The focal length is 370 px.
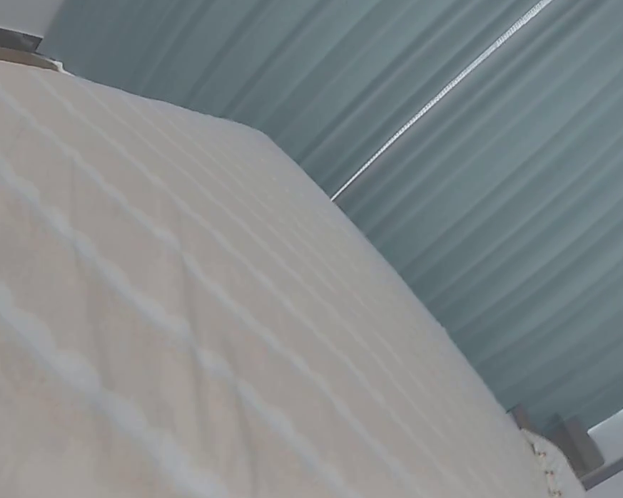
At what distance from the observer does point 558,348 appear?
4.719 feet

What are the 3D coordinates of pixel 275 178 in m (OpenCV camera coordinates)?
(-0.072, -0.150, 0.795)

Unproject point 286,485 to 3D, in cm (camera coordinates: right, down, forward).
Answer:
(-1.0, 13.3, 18.2)

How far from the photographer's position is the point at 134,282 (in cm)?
21.3

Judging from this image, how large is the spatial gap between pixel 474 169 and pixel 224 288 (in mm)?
1316

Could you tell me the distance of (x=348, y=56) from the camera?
136.9cm

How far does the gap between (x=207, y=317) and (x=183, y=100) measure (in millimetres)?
1509

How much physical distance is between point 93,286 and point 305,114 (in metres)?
1.363

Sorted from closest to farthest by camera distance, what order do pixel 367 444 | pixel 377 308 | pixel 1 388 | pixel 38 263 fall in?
pixel 1 388 < pixel 38 263 < pixel 367 444 < pixel 377 308

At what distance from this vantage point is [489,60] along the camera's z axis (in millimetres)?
1288

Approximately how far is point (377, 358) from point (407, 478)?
0.582 feet

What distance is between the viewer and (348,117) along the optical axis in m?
1.414

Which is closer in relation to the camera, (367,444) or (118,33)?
(367,444)

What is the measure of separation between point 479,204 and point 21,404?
1.506 m

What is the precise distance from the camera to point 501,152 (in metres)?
1.345

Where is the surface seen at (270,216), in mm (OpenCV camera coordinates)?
(-58, -47, 543)

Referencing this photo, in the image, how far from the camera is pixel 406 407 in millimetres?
425

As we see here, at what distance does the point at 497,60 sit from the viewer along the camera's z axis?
1.283 meters

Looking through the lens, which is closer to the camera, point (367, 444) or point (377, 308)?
point (367, 444)

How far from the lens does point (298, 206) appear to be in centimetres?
75.9

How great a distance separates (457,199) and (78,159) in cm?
135.0

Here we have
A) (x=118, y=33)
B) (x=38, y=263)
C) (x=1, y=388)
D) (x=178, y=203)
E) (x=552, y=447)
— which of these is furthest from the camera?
(x=118, y=33)
